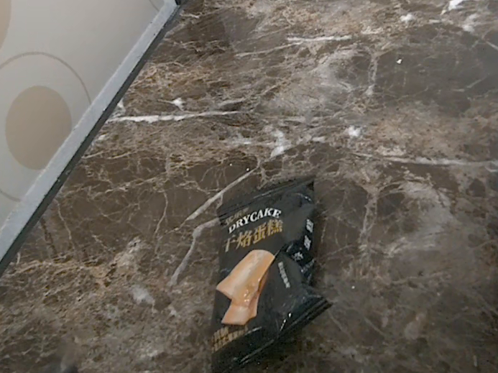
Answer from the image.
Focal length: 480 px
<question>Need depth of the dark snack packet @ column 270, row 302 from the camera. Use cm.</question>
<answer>Around 18.8 cm</answer>
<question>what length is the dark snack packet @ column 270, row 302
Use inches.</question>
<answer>Around 2.8 in</answer>
